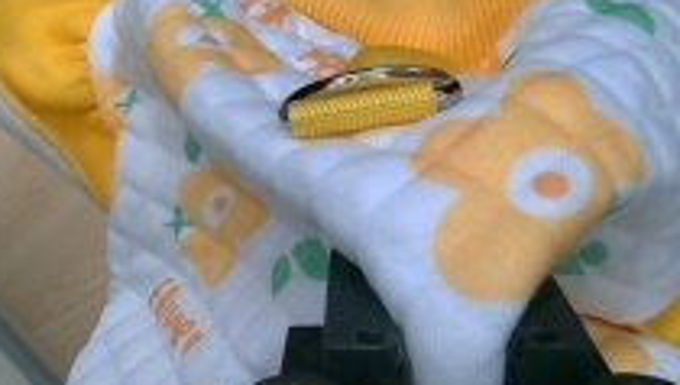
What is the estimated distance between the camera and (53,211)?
352 millimetres

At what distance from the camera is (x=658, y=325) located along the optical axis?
4.54 inches

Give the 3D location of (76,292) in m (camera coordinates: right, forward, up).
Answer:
(-0.124, 0.332, -0.048)

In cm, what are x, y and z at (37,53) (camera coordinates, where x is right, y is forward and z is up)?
(-7.2, 17.2, 3.3)

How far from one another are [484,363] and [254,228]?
5.4cm

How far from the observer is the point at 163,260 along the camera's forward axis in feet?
0.456

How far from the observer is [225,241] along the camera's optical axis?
4.91 inches

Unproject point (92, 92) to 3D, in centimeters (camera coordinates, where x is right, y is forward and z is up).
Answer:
(-5.8, 16.9, 2.3)

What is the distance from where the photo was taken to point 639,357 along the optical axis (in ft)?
0.331

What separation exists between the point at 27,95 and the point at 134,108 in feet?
0.106

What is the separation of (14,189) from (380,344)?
33.3cm

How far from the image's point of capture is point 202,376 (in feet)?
0.372

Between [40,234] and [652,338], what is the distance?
12.18 inches

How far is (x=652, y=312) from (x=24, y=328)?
0.296m

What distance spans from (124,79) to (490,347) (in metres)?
0.111

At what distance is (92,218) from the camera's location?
0.348 metres

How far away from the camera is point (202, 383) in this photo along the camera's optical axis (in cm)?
11.3

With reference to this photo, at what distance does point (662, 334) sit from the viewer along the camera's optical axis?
116 millimetres
